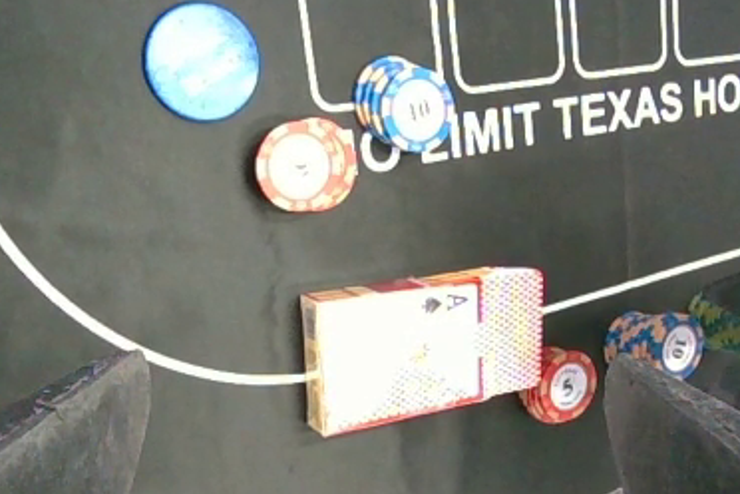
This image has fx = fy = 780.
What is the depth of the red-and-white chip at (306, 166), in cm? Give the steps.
Real size ~ 4.0 cm
Endpoints: (297, 122), (315, 210)
Size in the image = sqrt((315 - 297)**2 + (210 - 122)**2) = 90 px
Depth = focal length * real size / size in the image = 780 * 4.0 / 90 = 34.7 cm
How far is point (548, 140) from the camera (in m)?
0.427
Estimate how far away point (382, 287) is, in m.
0.380
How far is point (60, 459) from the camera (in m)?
0.105
